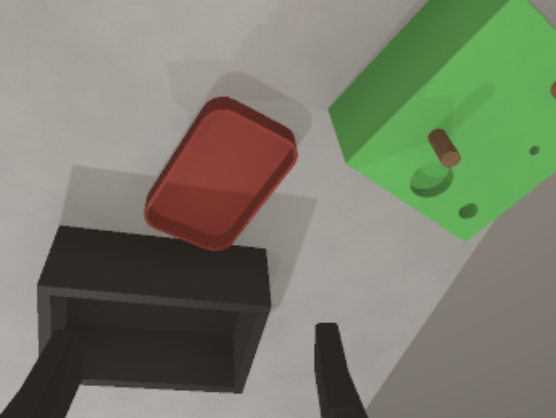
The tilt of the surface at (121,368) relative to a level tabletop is 90°.
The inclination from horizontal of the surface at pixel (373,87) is 90°.
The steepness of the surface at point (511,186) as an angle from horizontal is 0°.
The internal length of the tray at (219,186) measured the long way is 93 mm.
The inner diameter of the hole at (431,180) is 23 mm.
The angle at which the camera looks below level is 50°.
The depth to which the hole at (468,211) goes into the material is 9 mm.
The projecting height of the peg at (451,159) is 20 mm.
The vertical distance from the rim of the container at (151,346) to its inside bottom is 44 mm.
